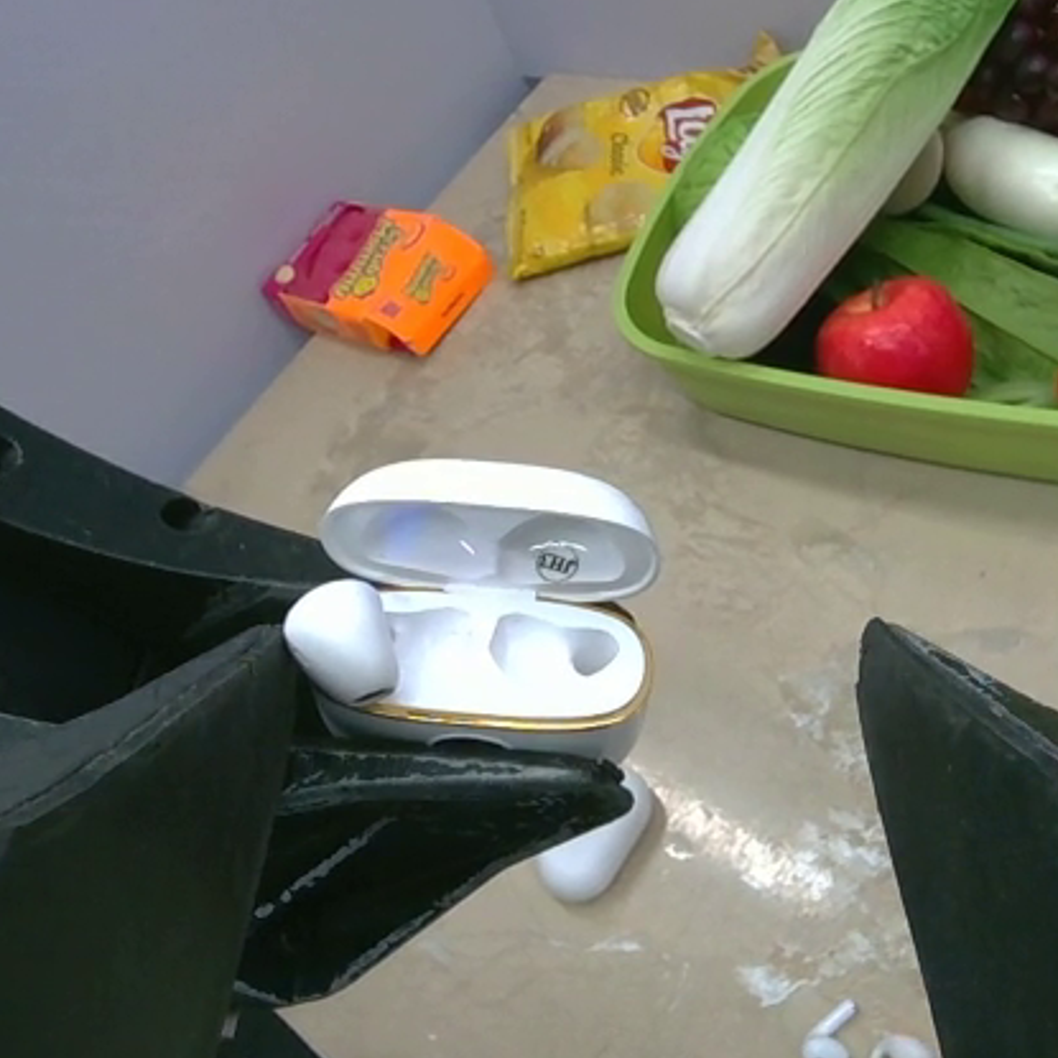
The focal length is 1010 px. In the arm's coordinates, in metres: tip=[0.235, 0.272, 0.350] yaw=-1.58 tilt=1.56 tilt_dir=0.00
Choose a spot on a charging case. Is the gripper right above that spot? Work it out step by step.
Charging case: at (498, 562)
Where the gripper would land: (590, 669)
Error right in the picture ≈ -0.012 m
Error up in the picture ≈ 0.017 m
Picture right, in the arm's axes = (cos(yaw), sin(yaw)) = (cos(-1.58), sin(-1.58)) = (-0.009, -1.000)
Picture up, in the arm's axes = (-sin(yaw), cos(yaw)) = (1.000, -0.009)
Move = error right · picture right + error up · picture up = -0.012 · (-0.009, -1.000) + 0.017 · (1.000, -0.009) = (0.017, 0.012) m
New position = tip + move = (0.235, 0.272) + (0.017, 0.012) = (0.252, 0.284) m
Length of the move = √(0.017² + 0.012²) = 0.021 m
Lined up (within 0.02 m)? 0.021 ≥ 0.02, so no
